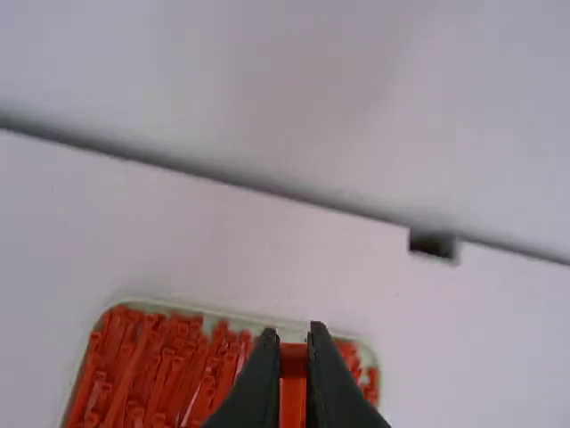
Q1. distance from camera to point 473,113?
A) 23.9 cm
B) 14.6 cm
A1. A)

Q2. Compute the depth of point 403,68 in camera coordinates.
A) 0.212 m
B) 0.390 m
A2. A)

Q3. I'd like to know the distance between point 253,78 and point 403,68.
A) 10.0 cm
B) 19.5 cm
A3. A)

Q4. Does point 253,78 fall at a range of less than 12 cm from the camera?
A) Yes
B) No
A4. B)

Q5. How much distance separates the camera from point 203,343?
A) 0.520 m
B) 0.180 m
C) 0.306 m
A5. C)

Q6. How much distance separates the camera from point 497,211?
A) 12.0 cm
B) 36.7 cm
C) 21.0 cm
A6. B)

